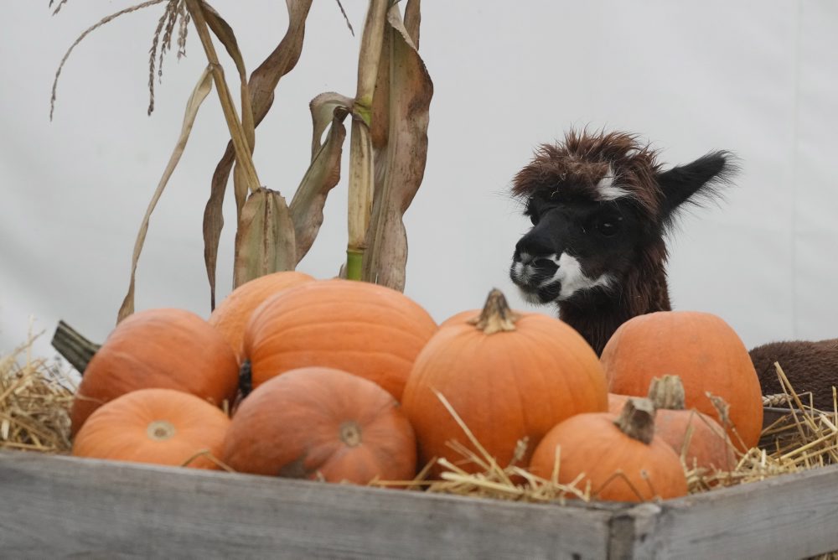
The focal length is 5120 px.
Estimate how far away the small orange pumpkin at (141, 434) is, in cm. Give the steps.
Edges: (84, 421), (226, 435)
Physical size ≈ 16.7 cm
Size in pixels = √((226 − 84)² + (435 − 421)²) = 143 px
Depth = focal length × physical size / size in pixels = 5120 × 16.7 / 143 = 597.9 cm
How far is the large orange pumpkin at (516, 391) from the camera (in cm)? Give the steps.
Edges: (420, 458), (586, 342)
Physical size ≈ 23.7 cm
Size in pixels = √((586 − 420)² + (458 − 342)²) = 203 px
Depth = focal length × physical size / size in pixels = 5120 × 23.7 / 203 = 597.8 cm
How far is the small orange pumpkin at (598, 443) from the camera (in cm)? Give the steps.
Edges: (529, 469), (684, 470)
Physical size ≈ 17.9 cm
Size in pixels = √((684 − 529)² + (470 − 469)²) = 155 px
Depth = focal length × physical size / size in pixels = 5120 × 17.9 / 155 = 591.3 cm
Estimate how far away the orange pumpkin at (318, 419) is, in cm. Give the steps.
Edges: (229, 424), (416, 442)
Physical size ≈ 21.6 cm
Size in pixels = √((416 − 229)² + (442 − 424)²) = 188 px
Depth = focal length × physical size / size in pixels = 5120 × 21.6 / 188 = 588.3 cm
